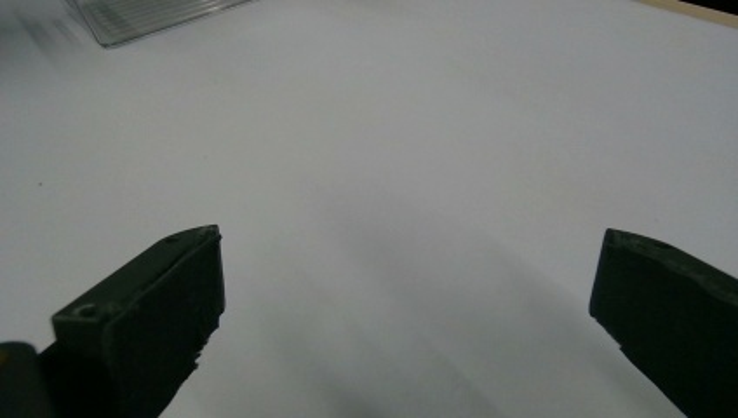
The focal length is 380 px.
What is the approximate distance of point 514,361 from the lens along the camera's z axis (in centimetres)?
13.4

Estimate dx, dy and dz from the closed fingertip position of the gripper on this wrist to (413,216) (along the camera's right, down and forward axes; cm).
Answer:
(1.2, -0.5, 6.4)

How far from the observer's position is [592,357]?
0.438 ft

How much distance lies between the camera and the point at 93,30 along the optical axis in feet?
0.96

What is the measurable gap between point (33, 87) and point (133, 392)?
11.50 inches

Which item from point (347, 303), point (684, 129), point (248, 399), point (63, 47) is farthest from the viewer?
point (63, 47)

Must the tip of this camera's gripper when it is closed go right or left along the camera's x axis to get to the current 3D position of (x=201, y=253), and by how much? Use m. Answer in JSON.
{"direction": "left", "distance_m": 0.045}

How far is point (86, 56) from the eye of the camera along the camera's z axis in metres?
0.28

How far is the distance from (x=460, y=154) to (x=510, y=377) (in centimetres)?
11.4

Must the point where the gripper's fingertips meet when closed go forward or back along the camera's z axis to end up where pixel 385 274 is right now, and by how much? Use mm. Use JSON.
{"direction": "forward", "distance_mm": 45}

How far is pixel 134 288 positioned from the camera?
6.4 cm

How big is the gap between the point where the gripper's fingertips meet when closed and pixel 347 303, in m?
0.05

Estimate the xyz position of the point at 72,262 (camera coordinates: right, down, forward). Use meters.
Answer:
(-0.130, 0.023, 0.165)

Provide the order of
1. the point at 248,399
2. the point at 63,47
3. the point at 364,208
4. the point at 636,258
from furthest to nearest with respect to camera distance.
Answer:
the point at 63,47, the point at 364,208, the point at 248,399, the point at 636,258

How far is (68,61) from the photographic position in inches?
10.80

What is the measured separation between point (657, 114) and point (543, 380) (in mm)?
184

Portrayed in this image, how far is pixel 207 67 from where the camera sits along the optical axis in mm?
265

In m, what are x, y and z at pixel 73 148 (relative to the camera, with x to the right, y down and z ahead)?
(-0.167, -0.035, 0.213)

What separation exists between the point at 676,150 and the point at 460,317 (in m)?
0.16

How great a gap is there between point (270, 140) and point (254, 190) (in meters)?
0.04

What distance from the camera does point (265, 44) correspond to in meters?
0.28

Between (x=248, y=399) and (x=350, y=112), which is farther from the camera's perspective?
(x=350, y=112)

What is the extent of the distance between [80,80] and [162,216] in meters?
0.16

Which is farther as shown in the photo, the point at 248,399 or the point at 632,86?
the point at 632,86

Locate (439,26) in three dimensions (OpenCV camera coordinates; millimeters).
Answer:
(56, -145, 297)

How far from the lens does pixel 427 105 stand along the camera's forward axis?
23.2cm

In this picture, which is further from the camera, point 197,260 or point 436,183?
point 436,183
